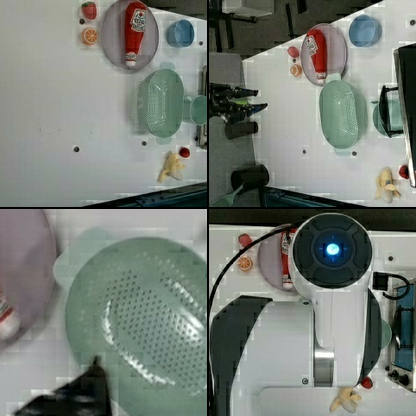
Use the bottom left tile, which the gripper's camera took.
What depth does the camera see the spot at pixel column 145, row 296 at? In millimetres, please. 527 millimetres.
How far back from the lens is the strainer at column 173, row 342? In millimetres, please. 529 millimetres.
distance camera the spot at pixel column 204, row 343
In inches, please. 20.8 inches.
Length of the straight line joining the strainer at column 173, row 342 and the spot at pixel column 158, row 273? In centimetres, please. 7.7 centimetres.
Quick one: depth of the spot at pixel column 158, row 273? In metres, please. 0.524 metres.
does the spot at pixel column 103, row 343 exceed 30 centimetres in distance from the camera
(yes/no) Yes.
